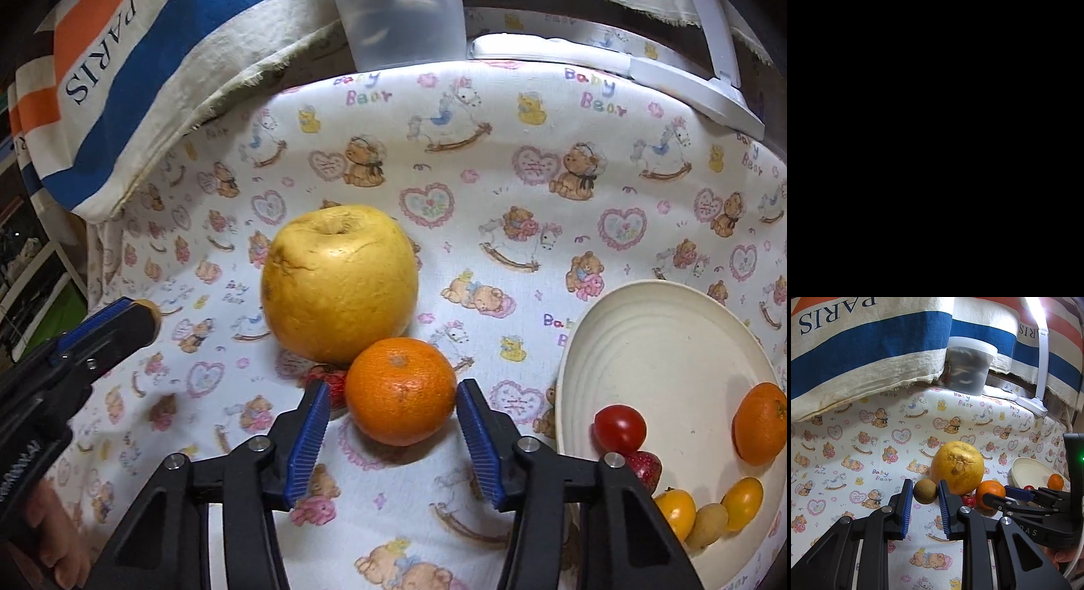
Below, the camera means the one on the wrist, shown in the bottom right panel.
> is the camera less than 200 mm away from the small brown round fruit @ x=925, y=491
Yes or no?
Yes.
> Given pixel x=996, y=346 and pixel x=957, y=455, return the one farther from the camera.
Pixel x=996, y=346.
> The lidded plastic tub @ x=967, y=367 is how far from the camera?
220 mm.
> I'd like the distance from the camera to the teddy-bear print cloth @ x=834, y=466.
211 mm.
